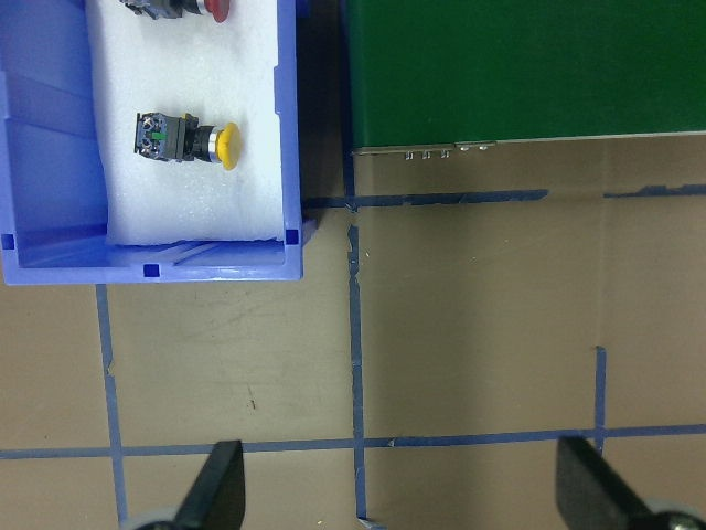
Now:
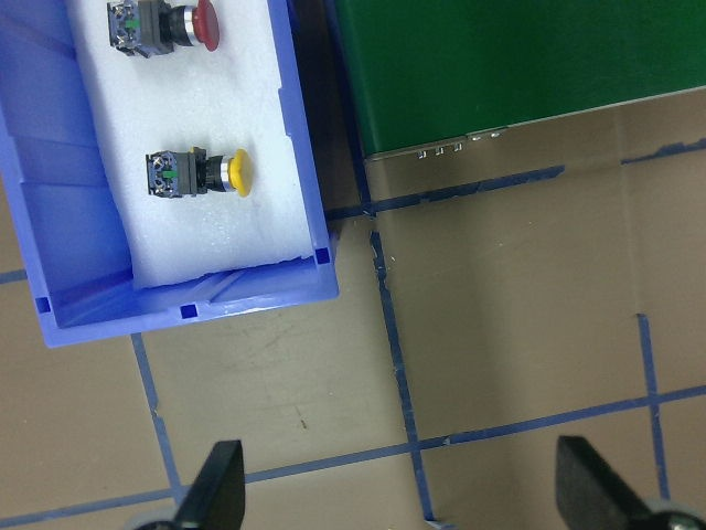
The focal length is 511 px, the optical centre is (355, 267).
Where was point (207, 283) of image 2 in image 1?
[178, 248]
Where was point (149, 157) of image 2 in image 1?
[140, 116]
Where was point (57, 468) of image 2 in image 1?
[3, 411]
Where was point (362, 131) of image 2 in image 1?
[353, 124]
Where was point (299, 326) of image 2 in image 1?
[265, 307]
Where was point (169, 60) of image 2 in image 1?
[176, 24]
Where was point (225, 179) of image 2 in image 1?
[212, 150]
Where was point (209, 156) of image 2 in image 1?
[200, 124]
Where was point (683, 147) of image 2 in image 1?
[666, 190]
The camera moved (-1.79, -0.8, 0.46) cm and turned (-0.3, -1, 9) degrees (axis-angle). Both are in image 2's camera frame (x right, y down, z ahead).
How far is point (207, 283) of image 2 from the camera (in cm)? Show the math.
Match in image 1: (178, 248)
Lens distortion: small
Without the rotation = (178, 248) rotated by (0.3, 1, -9) degrees = (187, 273)
Parallax in x = 187 − 207 = -20 px
Pixels from centre = 187 − 355 = -168 px
Depth = (focal length × move right − pixels from centre × move ahead) / parallax = (511 × (-1.79) − (-168) × 0.46) / (-20) = (-914.69 − (-77.28)) / (-20) = -837.41 / (-20) = 41.9 cm
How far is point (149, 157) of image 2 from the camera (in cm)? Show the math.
Match in image 1: (140, 116)
Lens distortion: small
Without the rotation = (140, 116) rotated by (0.3, 1, -9) degrees = (129, 149)
Parallax in x = 129 − 149 = -20 px
Pixels from centre = 129 − 355 = -226 px
Depth = (focal length × move right − pixels from centre × move ahead) / parallax = (511 × (-1.79) − (-226) × 0.46) / (-20) = (-914.69 − (-103.96)) / (-20) = -810.73 / (-20) = 40.5 cm
